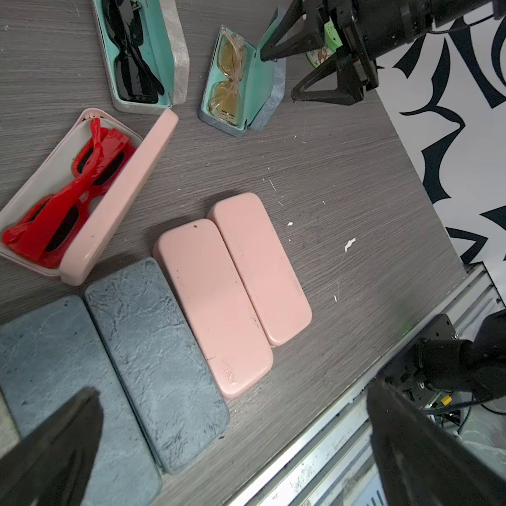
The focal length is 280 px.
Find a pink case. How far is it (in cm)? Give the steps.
Position in the image: (191, 254)
Edge pixels: (178, 227), (255, 382)
Size in the image = √((255 − 178)² + (382 − 227)²) = 173 px
Actual size ≈ 16.2 cm
Depth = focal length × actual size ÷ size in the image = 280 × 16.2 ÷ 173 = 26.2 cm
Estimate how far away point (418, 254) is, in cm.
51.0
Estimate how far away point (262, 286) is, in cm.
31.0
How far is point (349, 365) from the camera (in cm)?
37.1
